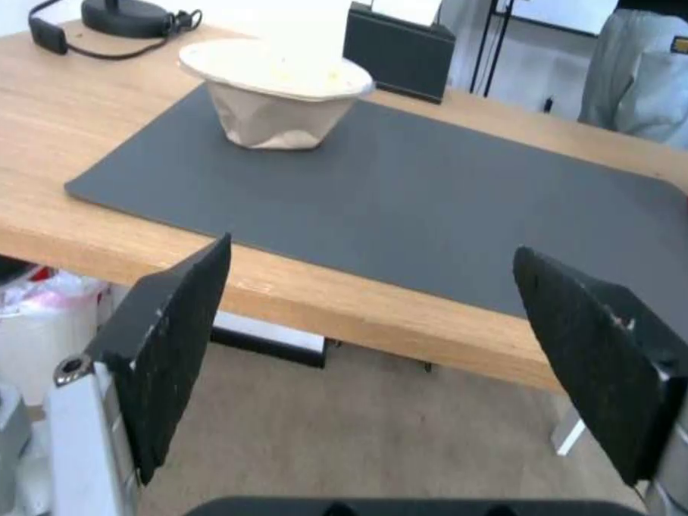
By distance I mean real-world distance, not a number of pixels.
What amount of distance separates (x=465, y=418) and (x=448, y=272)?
99.7cm

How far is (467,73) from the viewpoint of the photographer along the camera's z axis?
2.772 m

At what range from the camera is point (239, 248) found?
289 millimetres

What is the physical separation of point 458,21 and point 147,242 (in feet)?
9.354

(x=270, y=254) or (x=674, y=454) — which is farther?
(x=270, y=254)

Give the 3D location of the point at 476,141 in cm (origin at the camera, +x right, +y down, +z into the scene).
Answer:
(20.7, -13.6, 57.2)

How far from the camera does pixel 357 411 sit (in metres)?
1.139

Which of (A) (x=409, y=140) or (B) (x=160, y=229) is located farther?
(A) (x=409, y=140)

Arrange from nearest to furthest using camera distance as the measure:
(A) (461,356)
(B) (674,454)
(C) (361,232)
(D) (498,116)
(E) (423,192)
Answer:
(B) (674,454) < (A) (461,356) < (C) (361,232) < (E) (423,192) < (D) (498,116)

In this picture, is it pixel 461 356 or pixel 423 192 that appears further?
pixel 423 192

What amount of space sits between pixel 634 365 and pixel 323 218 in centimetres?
27.6

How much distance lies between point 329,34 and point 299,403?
77.7cm

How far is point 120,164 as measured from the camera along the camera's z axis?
1.099 feet

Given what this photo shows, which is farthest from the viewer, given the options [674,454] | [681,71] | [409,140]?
[681,71]

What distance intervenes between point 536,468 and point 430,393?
0.347 m

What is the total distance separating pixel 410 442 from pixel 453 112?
0.745 metres

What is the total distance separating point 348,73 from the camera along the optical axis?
1.449 feet

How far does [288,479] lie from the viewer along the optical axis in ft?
3.144

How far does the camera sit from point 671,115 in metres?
1.055

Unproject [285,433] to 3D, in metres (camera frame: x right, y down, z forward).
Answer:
(-0.166, 0.377, 1.049)

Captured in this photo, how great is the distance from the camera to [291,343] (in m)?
1.244

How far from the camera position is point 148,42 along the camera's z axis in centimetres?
61.6

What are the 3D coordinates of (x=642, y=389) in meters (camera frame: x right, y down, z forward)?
(0.063, 0.021, 0.077)
